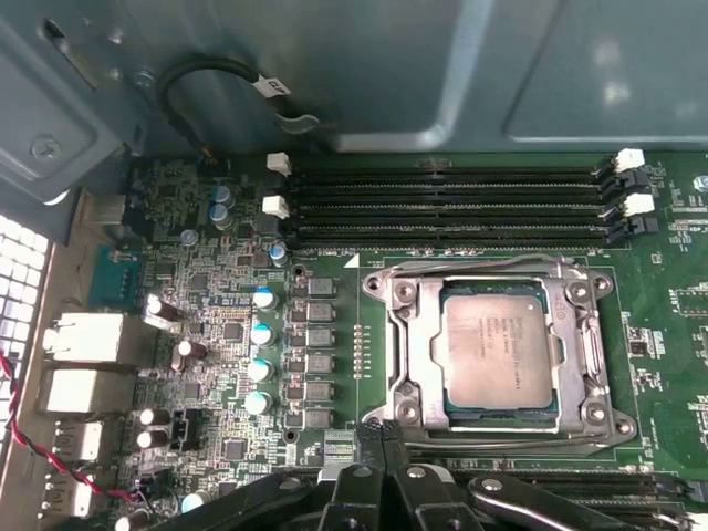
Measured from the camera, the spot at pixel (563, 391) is 16.2 cm away.
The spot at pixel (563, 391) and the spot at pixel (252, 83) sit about 16.3 cm from each other.
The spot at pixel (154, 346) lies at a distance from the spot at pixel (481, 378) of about 13.1 cm.
